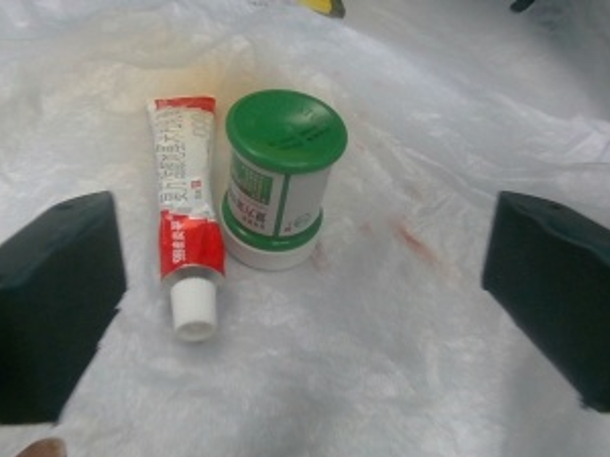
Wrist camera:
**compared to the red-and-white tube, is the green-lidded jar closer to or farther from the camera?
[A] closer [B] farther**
A

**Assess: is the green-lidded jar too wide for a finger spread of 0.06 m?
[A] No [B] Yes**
A

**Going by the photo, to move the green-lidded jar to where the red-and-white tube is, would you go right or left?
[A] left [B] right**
A

